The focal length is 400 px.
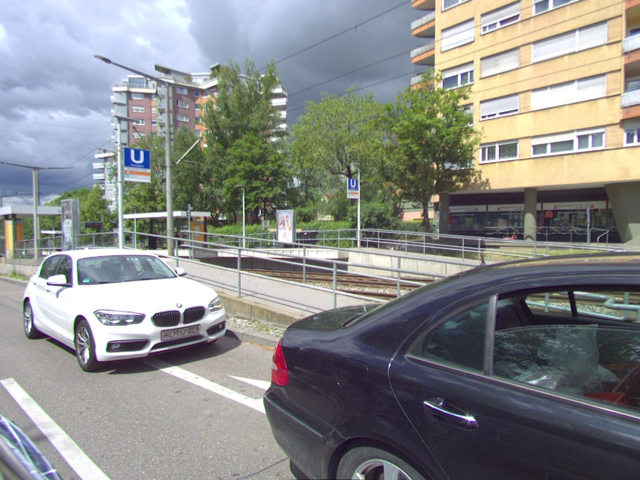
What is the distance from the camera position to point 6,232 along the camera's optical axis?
23.2m

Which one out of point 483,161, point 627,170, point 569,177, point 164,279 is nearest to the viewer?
point 164,279

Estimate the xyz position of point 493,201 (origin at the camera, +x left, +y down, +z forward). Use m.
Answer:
(-12.75, -2.76, 29.03)

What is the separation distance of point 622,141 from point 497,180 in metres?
6.75

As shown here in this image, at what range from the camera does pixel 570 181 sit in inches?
882

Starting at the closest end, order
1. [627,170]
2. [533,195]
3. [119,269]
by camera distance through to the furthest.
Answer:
[119,269] < [627,170] < [533,195]

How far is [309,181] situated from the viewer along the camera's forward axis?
6504cm

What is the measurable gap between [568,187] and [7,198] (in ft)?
248

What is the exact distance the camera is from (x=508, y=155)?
1001 inches

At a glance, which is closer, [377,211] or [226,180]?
[377,211]

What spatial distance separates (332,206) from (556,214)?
26022 millimetres

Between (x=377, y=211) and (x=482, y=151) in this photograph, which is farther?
(x=377, y=211)

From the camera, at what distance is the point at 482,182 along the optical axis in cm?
2616

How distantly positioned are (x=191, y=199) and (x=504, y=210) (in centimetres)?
4540

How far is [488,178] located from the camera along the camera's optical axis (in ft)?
84.7

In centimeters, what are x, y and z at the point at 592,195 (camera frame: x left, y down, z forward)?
(-1757, -279, 2517)

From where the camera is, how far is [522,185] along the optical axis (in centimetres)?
2430

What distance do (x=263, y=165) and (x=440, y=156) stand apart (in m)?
31.9

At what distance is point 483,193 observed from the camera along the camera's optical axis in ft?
94.2

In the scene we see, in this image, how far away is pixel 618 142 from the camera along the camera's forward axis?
817 inches

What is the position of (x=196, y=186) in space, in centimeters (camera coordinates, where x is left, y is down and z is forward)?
(1650, -692, 5389)

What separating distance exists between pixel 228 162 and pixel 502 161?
39.3m

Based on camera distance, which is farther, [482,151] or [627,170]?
[482,151]
